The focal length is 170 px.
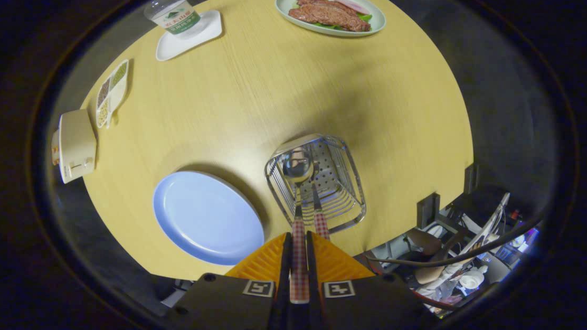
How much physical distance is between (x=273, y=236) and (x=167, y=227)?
213 mm

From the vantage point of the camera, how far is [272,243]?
0.120 meters

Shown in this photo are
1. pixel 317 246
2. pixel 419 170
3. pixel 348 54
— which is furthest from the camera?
pixel 419 170

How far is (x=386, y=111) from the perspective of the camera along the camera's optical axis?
0.763ft

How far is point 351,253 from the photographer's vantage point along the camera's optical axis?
0.972 ft

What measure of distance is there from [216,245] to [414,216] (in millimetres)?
406

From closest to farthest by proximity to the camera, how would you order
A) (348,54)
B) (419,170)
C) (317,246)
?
(317,246), (348,54), (419,170)

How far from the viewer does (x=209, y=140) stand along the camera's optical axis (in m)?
0.236

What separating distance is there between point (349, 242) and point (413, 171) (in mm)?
193

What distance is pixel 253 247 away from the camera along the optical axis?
258 mm

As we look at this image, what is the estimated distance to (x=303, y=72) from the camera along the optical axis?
0.714 feet

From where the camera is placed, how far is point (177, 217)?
0.848 feet

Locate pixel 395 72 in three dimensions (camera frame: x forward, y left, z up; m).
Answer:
(0.216, -0.168, 0.183)

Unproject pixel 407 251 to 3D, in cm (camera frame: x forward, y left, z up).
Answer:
(96.9, -87.8, -77.2)

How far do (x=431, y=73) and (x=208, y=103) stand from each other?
0.413 metres

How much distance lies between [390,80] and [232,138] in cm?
27.2

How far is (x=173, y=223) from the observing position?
0.850 feet

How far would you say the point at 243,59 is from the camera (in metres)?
0.207

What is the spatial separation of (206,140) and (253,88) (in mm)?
111

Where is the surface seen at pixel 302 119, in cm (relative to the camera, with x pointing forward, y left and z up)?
(23.4, -1.2, 7.4)

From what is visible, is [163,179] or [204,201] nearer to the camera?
[163,179]

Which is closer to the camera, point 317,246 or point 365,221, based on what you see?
point 317,246

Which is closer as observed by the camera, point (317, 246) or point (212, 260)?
point (317, 246)
